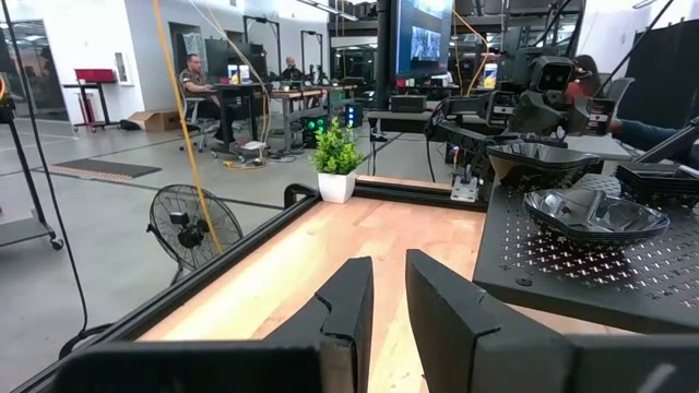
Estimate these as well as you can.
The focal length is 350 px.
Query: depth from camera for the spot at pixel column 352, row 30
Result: 5.53 meters
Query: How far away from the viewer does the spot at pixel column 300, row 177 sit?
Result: 3.89 meters
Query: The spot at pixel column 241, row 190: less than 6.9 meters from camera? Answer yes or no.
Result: yes
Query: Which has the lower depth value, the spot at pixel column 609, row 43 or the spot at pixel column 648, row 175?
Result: the spot at pixel column 648, row 175
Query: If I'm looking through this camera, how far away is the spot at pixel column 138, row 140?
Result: 5.50 meters
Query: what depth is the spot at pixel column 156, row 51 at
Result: 6.05 meters
